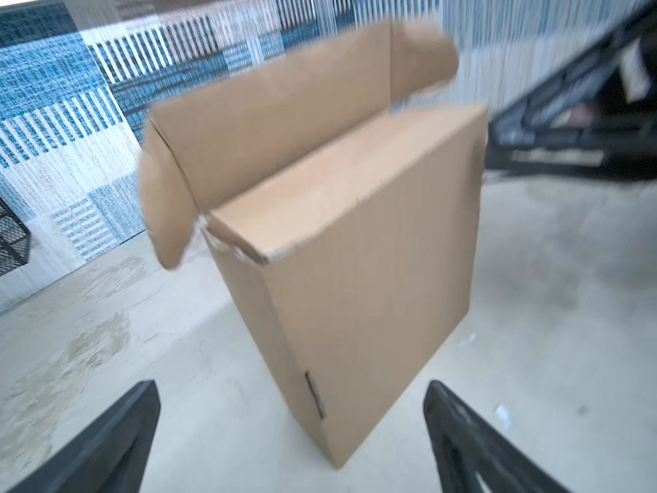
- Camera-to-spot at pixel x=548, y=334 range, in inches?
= 8.6
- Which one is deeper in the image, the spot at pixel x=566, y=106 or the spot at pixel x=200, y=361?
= spot at pixel x=200, y=361
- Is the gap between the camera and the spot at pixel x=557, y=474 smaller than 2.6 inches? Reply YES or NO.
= NO.
